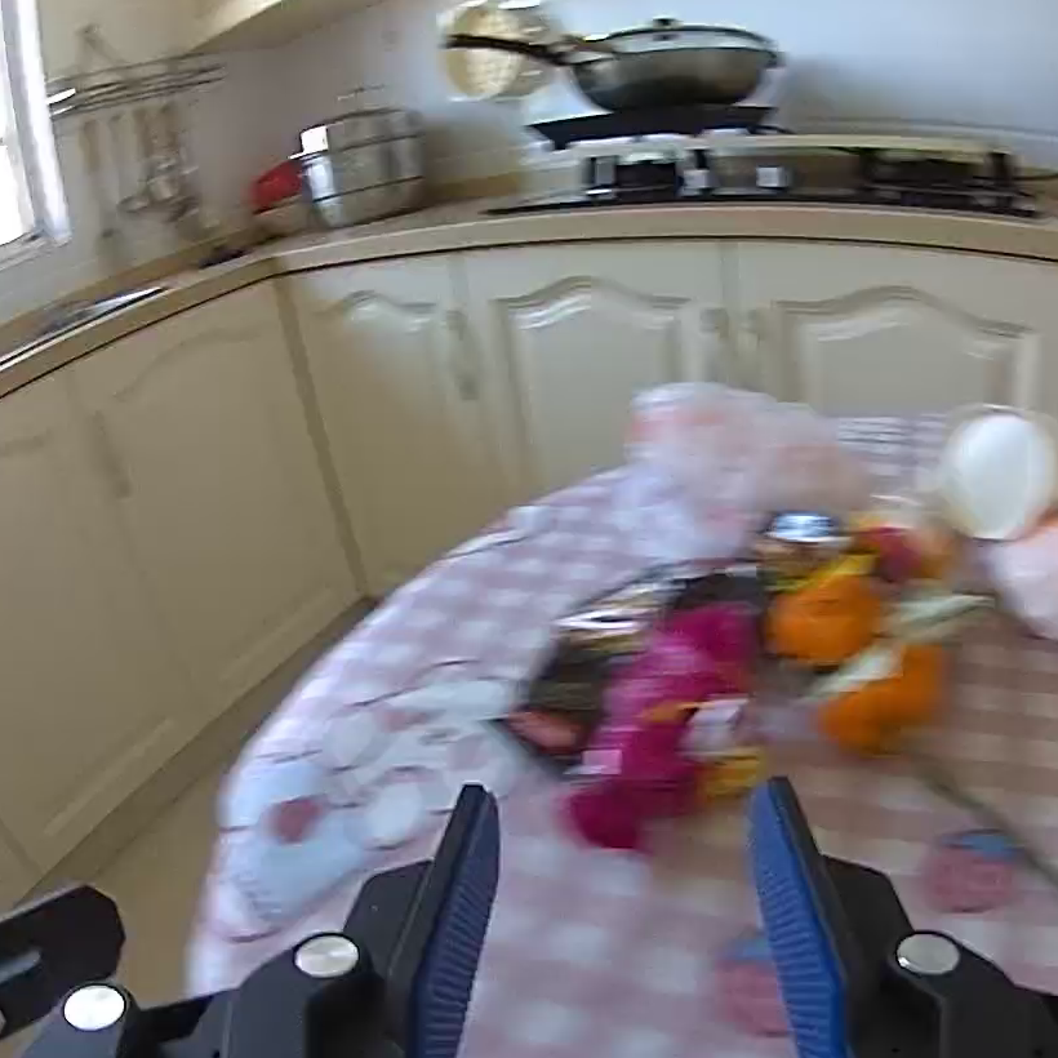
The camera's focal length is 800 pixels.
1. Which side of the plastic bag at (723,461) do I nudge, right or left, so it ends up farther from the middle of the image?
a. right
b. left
b
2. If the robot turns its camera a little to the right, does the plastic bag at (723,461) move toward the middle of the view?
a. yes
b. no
a
